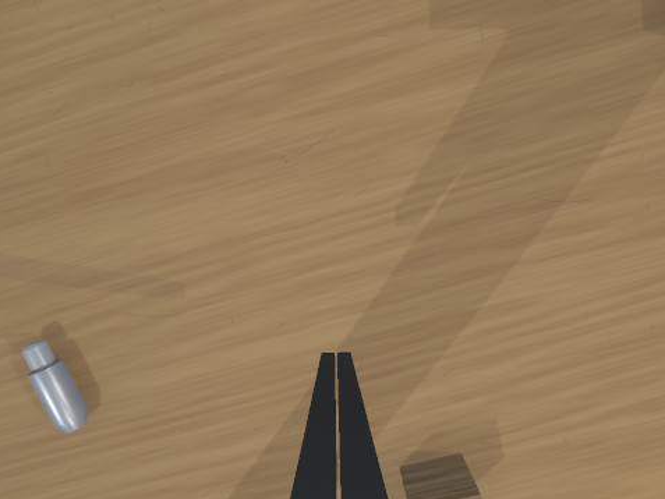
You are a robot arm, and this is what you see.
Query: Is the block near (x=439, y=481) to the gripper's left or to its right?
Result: right
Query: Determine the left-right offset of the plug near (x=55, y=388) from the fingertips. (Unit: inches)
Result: 5.7 inches left
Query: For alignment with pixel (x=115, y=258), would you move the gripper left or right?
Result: left
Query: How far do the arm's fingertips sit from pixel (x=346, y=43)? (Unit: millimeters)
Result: 145 millimeters
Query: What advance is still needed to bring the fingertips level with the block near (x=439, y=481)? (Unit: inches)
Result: 1.9 inches
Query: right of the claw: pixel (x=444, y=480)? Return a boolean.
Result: true
